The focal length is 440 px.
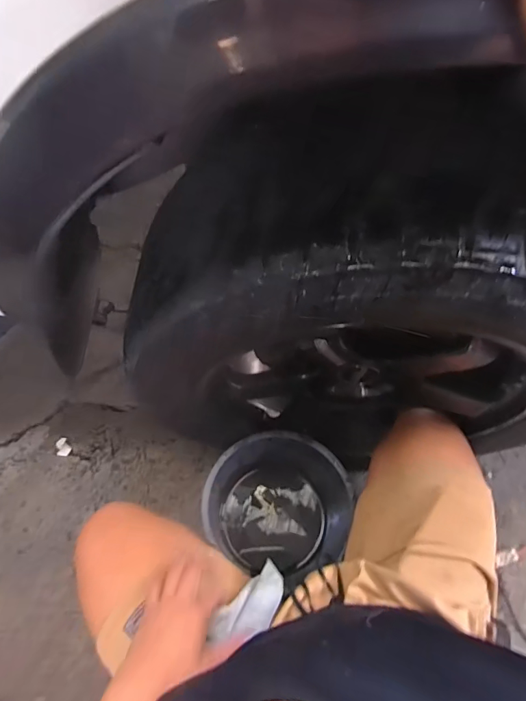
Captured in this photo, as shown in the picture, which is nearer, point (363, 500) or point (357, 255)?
point (357, 255)

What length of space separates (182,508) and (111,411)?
29.1 cm

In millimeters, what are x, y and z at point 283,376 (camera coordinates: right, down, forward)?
(35, 43, 733)

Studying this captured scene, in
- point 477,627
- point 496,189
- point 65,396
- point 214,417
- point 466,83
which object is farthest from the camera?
point 65,396

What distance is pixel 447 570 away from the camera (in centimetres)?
58.0

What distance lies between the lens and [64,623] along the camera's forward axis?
881mm

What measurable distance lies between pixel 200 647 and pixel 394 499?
13.43 inches

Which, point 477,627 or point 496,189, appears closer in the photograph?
point 496,189

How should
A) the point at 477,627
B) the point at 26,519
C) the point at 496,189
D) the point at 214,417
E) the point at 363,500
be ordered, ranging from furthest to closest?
the point at 26,519 → the point at 214,417 → the point at 363,500 → the point at 477,627 → the point at 496,189

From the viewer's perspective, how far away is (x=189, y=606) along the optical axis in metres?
0.53

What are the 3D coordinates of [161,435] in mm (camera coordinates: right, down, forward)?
(-242, 203, 1039)

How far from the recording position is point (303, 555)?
880mm

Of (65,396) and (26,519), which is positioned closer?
(26,519)

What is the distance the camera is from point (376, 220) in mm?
397

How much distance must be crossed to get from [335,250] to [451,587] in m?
0.48

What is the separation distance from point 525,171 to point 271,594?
1.901ft

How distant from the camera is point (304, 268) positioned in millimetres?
412

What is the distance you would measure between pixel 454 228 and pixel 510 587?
90.8 centimetres

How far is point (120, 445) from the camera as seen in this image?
40.32 inches

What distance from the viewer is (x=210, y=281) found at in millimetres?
457

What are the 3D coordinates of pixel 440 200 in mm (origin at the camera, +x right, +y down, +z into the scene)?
(159, -134, 390)

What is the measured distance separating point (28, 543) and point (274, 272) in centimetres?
86.1

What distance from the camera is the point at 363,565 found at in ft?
2.02
